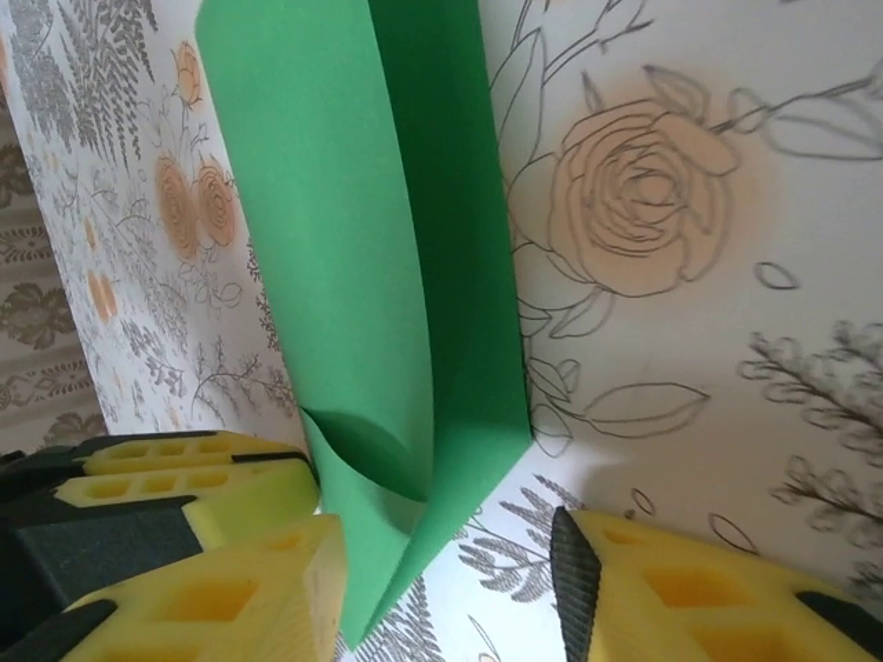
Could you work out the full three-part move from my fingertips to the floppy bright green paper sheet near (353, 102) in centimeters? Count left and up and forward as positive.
+1.5, +6.9, +2.1
